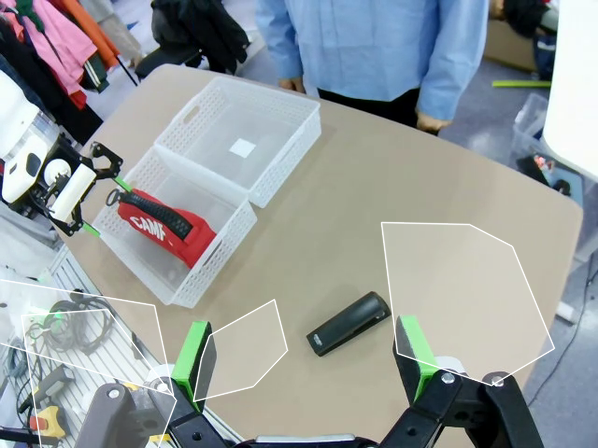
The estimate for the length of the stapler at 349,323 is 12 cm.
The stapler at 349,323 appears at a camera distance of 42 cm.
